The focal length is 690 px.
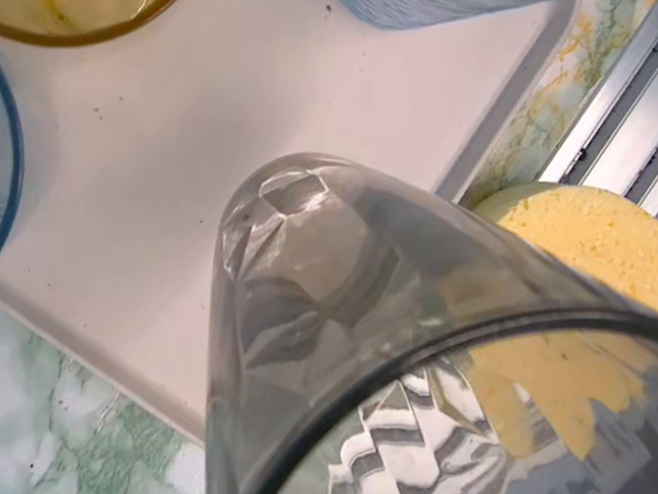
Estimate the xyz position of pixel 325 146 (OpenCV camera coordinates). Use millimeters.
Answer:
(-3, -44, 315)

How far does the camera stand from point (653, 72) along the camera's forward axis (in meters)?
0.349

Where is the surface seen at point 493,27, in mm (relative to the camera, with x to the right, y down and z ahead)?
(73, -95, 323)

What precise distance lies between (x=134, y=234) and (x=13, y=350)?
74 mm

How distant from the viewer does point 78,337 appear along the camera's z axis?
0.300 m

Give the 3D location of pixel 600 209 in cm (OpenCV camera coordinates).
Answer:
(11.1, -1.6, 31.1)

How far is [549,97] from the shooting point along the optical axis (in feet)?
1.110

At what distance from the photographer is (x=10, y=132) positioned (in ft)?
0.506

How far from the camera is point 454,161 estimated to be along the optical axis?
1.080 feet

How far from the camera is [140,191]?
11.71 inches

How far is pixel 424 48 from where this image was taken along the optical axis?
1.043ft

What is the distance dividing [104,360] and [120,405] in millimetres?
23

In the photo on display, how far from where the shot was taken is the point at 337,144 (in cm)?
31.6

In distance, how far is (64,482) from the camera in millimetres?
312
